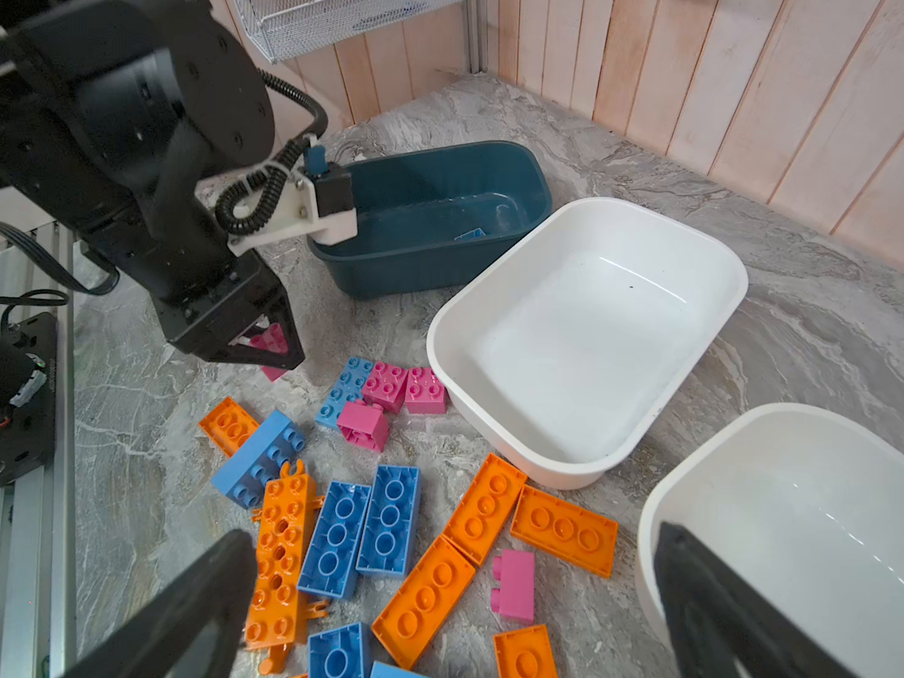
> If you edit the photo so the blue lego @ (x=391, y=520) and the orange lego @ (x=554, y=526) trade places, would the blue lego @ (x=391, y=520) then be on the right or left of the orange lego @ (x=554, y=526)?
Options: right | left
right
> Suppose a toss meant for the orange lego @ (x=554, y=526) hit the blue lego @ (x=391, y=520) instead. Did it go wide to the left or right of the target, as seen by the camera?
Options: right | left
left
